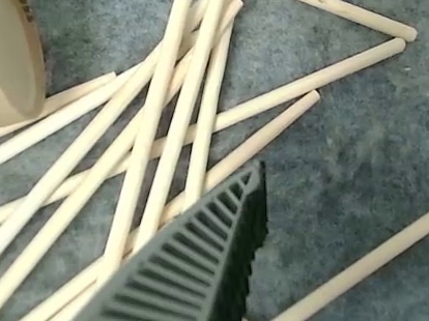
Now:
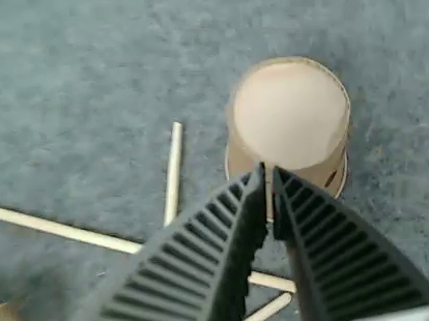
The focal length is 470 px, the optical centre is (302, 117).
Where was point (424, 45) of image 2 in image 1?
out of view
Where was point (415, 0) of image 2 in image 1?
out of view
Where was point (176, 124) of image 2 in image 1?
out of view
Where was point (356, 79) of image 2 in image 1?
out of view
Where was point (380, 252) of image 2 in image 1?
on the gripper
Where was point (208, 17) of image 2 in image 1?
out of view
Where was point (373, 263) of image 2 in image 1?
on the gripper
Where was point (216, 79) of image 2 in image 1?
out of view
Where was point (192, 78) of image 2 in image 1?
out of view
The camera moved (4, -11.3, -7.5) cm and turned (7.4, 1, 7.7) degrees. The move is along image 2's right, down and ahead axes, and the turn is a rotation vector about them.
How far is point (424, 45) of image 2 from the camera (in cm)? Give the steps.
Same point in image 1: out of view, so can't triangulate
Depth by eye ~ 33.9 cm
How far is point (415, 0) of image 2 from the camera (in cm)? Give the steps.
Same point in image 1: out of view, so can't triangulate
Depth by eye ~ 35.4 cm
